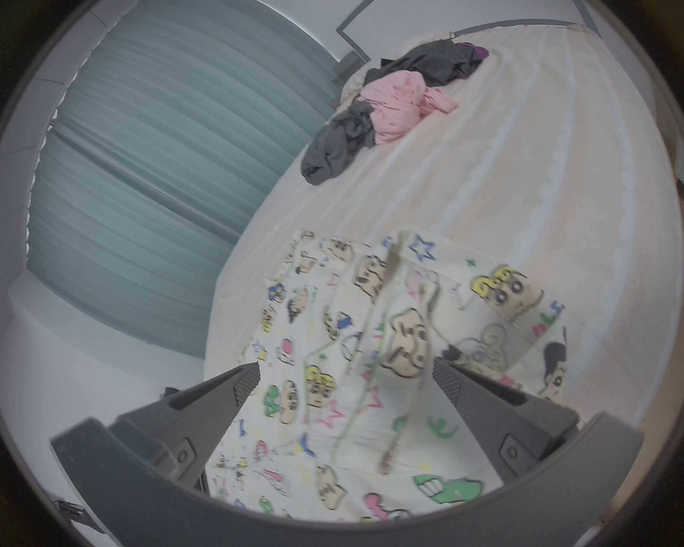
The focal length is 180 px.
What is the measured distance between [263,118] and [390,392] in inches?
66.18

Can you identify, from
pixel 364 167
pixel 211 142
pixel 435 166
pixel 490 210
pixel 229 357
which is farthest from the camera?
pixel 211 142

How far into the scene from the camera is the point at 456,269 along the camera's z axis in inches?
5.16

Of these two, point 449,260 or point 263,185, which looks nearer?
point 449,260

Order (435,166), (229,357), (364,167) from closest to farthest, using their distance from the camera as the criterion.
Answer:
(435,166), (364,167), (229,357)

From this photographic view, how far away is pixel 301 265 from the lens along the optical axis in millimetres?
302

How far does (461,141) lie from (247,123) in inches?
59.72

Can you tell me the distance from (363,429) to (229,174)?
5.282 ft

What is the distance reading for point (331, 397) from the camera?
16.4 cm

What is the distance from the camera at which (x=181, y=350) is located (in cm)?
165.1

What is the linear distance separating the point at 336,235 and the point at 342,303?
0.135 metres

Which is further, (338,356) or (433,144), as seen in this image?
(433,144)

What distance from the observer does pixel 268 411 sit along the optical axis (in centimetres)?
22.1

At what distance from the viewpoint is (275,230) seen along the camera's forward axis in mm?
548

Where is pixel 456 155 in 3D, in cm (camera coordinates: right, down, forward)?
(14.4, -14.9, 18.3)

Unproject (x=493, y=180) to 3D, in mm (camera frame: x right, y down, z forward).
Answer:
(152, -93, 139)

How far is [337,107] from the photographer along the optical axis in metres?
1.218

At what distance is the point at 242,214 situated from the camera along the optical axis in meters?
1.352

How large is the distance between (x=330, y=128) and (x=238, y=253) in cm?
83.0

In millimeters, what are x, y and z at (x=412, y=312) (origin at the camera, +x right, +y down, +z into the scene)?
(61, 33, 150)

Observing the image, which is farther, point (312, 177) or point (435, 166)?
point (312, 177)

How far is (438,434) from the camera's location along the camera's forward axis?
8.3 centimetres

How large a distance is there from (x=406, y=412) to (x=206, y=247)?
5.749 feet
